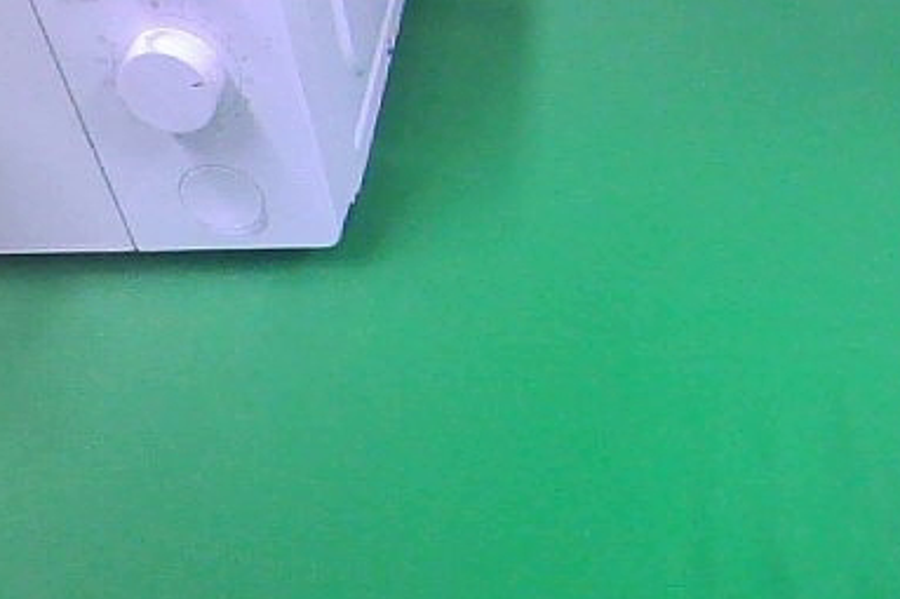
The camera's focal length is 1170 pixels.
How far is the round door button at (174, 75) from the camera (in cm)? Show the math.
True span ≈ 3.8 cm
Edges: (150, 125), (194, 36)
Apparent span = √((194 − 150)² + (125 − 36)²) = 99 px
Distance from the camera = focal length × true span ÷ apparent span = 1170 × 3.8 ÷ 99 = 44.9 cm
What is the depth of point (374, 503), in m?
0.45
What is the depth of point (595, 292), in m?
0.52
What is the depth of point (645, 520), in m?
0.44
